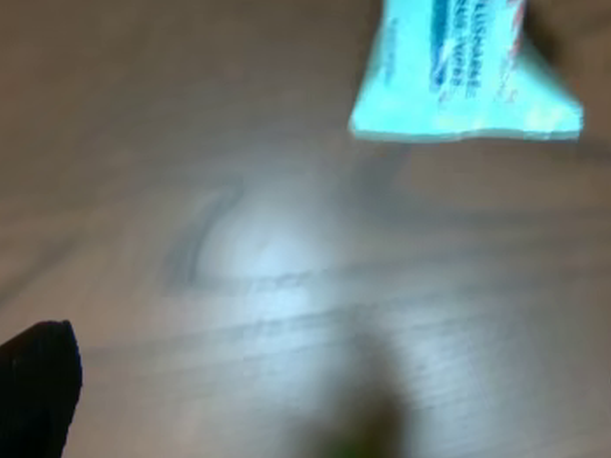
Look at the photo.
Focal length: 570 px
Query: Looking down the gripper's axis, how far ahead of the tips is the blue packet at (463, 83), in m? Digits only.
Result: 0.125
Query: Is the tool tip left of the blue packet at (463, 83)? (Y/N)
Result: Y
